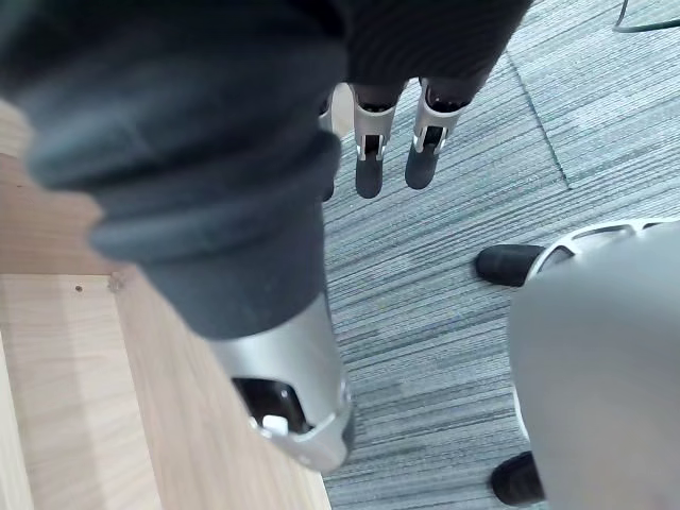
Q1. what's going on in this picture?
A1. a robot hand with dark and silver fingers is held above a striped carpet, next to some pale wood and a smooth grey object.

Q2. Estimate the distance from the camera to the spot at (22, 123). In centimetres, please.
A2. 32.5 centimeters.

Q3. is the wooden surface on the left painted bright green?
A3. no, it's a pale wood color

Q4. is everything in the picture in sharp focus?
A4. no, the big dark part close to the camera looks blurry.

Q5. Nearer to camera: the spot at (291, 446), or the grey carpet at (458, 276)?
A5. The spot at (291, 446).

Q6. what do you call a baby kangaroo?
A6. a joey

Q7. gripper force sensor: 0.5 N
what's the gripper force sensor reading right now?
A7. the gripper force sensor reads 0.5 N.

